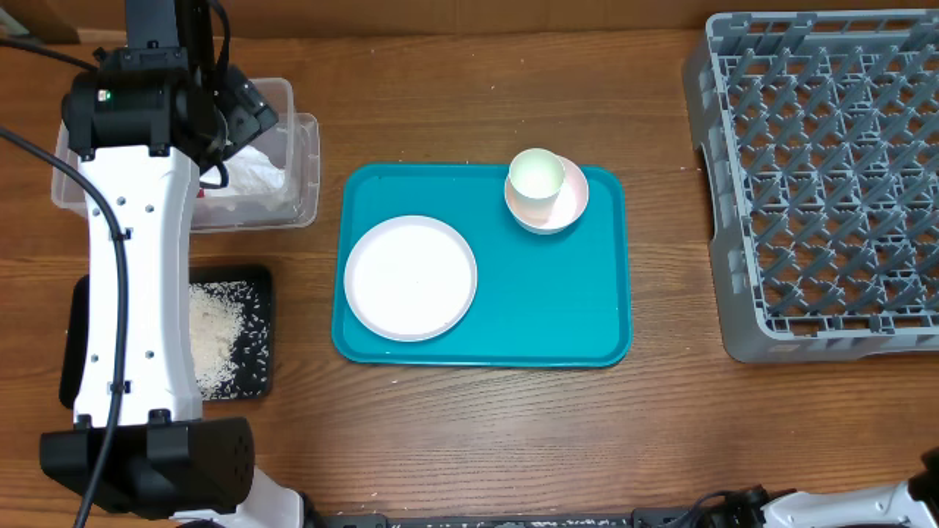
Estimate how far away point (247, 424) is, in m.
0.500
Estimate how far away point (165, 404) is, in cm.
40.6
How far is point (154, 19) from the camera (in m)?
0.491
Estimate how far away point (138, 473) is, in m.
0.453
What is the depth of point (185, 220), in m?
0.462
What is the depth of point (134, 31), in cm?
49.2
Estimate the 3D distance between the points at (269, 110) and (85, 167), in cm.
24.4
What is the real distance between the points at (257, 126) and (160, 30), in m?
0.149
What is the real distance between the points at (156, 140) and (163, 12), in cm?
12.0
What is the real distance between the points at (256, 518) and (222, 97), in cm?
37.8
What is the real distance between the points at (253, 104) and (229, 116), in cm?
3.2
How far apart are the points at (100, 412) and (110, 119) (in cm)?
18.7
